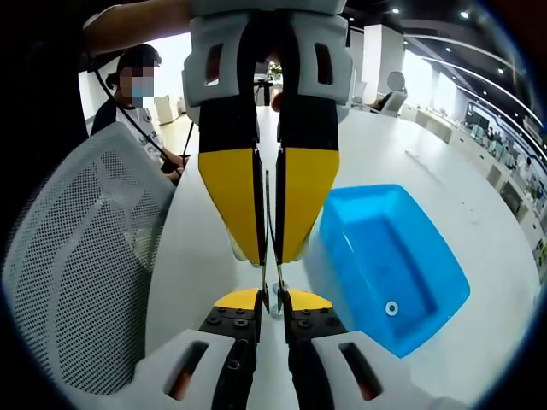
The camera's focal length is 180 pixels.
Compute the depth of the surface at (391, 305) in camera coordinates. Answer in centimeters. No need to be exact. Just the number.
13
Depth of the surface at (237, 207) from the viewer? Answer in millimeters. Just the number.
65
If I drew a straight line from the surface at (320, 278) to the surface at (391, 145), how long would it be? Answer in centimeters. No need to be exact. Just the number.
47
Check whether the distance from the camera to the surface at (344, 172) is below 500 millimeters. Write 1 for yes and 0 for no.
1
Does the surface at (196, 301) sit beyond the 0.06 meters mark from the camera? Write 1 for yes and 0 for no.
1
